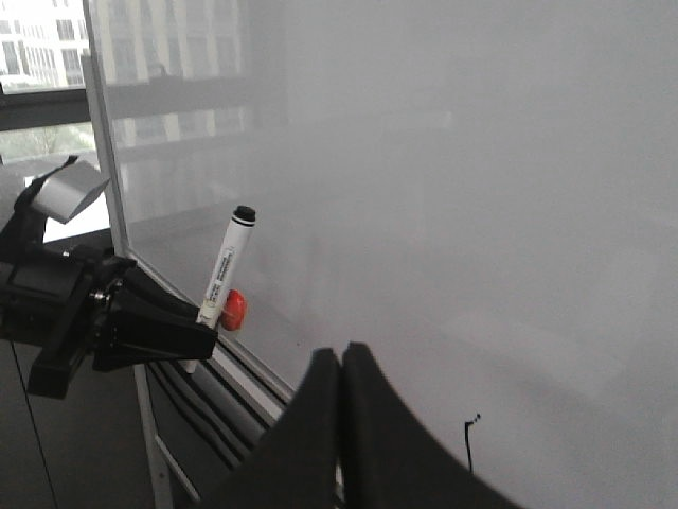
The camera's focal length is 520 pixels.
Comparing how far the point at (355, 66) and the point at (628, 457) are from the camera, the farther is the point at (355, 66).
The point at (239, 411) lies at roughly 0.630 metres from the camera.
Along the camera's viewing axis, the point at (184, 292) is 0.688 metres out.
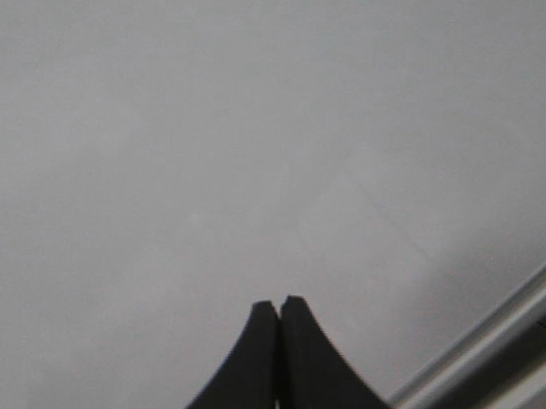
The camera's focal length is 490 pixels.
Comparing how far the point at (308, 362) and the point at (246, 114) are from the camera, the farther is the point at (246, 114).
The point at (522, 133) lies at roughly 0.247 metres from the camera.
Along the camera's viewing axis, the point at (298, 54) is 0.248 metres out.
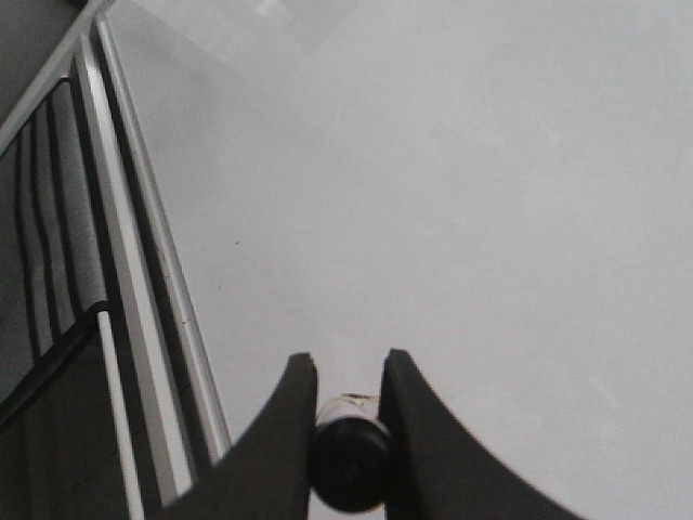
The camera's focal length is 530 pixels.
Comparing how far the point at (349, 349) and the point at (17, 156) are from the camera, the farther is the point at (17, 156).
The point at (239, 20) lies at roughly 0.493 metres from the camera.
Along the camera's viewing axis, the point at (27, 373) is 0.525 metres out.
